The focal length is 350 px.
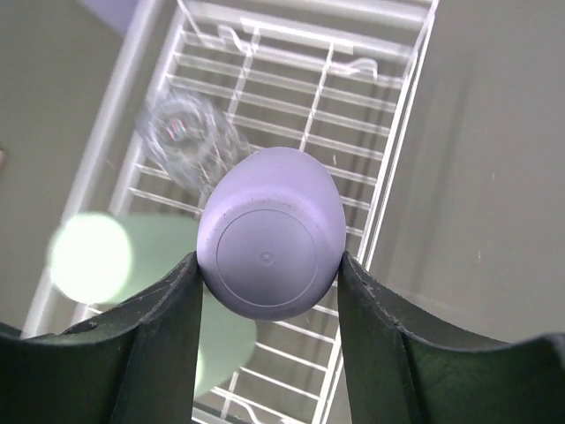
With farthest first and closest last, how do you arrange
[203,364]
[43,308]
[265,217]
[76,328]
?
[43,308]
[203,364]
[265,217]
[76,328]

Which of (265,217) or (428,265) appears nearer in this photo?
(265,217)

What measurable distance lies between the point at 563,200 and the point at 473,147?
10.3cm

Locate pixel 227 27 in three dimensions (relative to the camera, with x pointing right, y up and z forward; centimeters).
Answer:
(-6.3, 21.5, 39.5)

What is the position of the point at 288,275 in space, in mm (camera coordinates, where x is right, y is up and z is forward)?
(2, -22, 128)

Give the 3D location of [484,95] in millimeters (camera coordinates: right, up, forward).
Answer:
(222, 131, 377)

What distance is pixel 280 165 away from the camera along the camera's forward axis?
13.7cm

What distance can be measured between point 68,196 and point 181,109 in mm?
250

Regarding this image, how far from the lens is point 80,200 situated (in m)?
0.429

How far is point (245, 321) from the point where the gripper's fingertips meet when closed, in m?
0.184

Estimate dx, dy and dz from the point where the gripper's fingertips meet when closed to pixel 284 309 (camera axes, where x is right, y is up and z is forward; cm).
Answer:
(0.5, -1.6, -1.7)

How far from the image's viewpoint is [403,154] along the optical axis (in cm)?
38.1

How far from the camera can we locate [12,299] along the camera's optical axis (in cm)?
42.4

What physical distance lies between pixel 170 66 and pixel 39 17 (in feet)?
0.835

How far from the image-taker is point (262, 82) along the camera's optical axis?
0.415m

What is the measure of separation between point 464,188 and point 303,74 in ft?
0.731

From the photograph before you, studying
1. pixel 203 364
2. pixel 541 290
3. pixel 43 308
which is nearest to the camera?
pixel 203 364

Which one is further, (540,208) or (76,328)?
(540,208)

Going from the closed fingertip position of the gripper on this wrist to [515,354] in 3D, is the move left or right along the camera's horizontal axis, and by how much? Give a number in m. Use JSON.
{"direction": "right", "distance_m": 0.032}

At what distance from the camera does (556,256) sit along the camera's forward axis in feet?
1.135

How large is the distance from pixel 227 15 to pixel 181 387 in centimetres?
39.3

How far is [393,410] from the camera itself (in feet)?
0.246

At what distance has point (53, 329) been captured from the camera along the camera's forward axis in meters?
0.413

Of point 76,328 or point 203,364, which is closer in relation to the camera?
point 76,328

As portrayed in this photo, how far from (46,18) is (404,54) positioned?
47.9cm

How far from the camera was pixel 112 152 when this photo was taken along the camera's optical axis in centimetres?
43.2

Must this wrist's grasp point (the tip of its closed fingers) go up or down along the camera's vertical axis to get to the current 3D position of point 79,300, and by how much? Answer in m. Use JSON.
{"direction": "down", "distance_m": 0.036}
